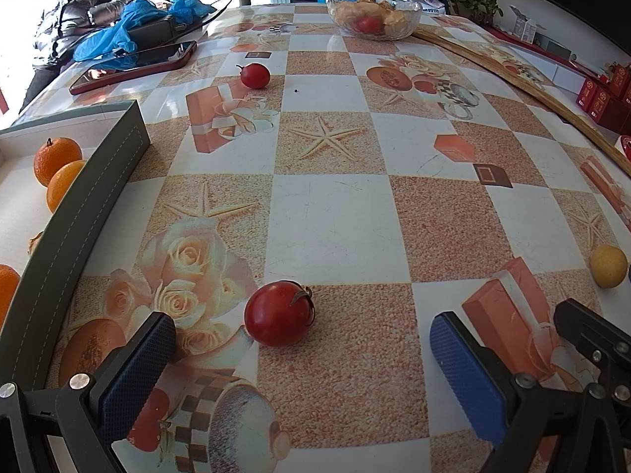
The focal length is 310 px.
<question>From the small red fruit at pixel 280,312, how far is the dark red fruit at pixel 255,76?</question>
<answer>around 189 mm</answer>
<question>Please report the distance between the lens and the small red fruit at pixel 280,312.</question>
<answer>around 98 mm</answer>
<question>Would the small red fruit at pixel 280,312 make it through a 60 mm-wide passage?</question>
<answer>yes</answer>
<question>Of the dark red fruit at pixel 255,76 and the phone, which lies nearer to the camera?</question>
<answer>the dark red fruit</answer>
